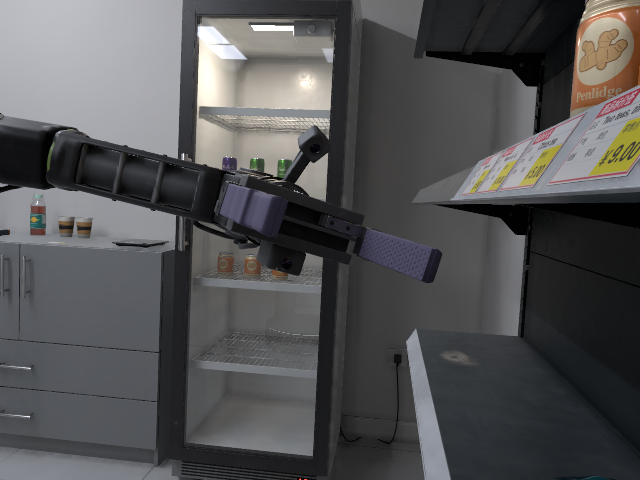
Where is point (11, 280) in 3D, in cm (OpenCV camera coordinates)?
(-125.4, 16.5, 219.4)

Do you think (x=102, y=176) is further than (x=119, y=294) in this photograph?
No

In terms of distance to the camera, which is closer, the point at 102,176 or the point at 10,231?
the point at 102,176

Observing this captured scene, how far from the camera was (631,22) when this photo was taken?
314mm

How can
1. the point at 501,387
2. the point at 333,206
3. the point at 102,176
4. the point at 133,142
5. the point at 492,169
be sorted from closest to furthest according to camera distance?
1. the point at 492,169
2. the point at 333,206
3. the point at 102,176
4. the point at 501,387
5. the point at 133,142

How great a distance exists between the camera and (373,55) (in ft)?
8.03

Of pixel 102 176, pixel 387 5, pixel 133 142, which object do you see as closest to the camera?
pixel 102 176

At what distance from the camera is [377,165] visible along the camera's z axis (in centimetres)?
247.8

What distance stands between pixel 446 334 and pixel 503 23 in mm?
805

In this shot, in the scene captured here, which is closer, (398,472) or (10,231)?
(398,472)

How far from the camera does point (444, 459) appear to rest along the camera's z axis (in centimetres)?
75.7

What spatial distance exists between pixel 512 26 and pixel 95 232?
84.71 inches

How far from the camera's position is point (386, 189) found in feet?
8.14

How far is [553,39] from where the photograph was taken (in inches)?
52.83

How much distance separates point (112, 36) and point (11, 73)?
556 millimetres

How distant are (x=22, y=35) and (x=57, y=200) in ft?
2.70

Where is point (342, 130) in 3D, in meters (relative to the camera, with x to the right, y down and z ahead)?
(0.078, -0.379, 1.871)

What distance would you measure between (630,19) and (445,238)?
2186mm

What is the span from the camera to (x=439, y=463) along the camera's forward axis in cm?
76.4

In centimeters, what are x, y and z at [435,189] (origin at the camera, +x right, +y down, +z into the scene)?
(19.5, -8.5, 91.0)

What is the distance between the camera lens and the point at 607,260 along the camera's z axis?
0.97 meters

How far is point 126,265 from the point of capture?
2.13 meters

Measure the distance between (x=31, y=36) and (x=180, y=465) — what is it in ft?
7.01
